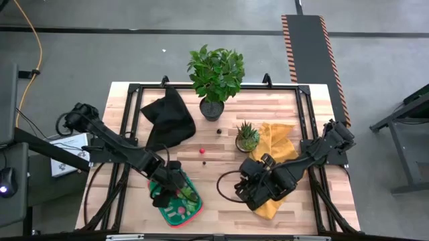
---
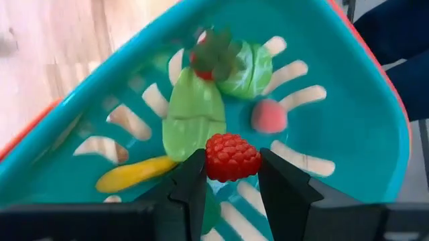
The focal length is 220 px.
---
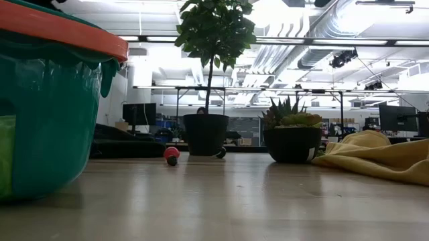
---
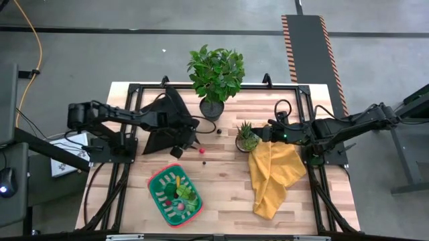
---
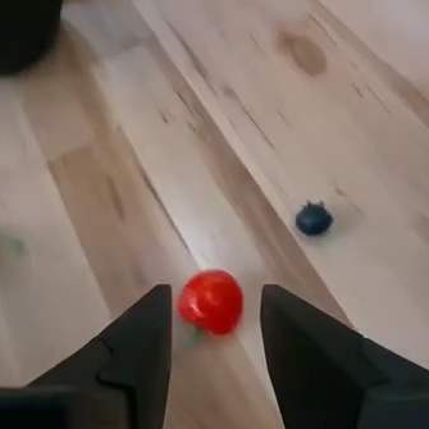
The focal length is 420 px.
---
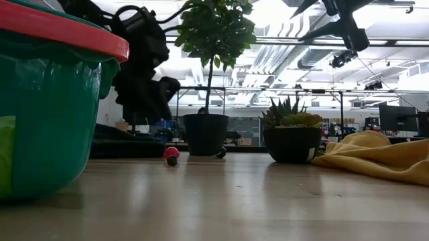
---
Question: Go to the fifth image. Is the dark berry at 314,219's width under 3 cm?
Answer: yes

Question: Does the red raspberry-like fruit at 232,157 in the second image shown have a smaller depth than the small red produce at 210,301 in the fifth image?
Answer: yes

